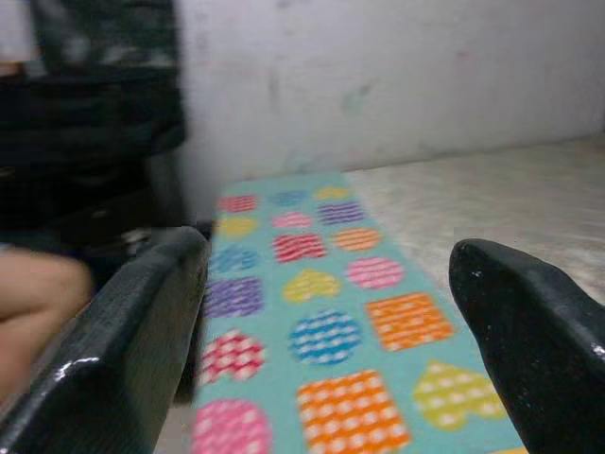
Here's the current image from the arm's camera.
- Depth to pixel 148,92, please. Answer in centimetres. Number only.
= 92.7
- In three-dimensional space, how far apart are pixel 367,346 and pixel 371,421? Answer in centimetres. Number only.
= 14.0
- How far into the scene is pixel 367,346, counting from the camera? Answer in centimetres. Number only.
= 63.3
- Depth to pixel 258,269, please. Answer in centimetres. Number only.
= 87.4
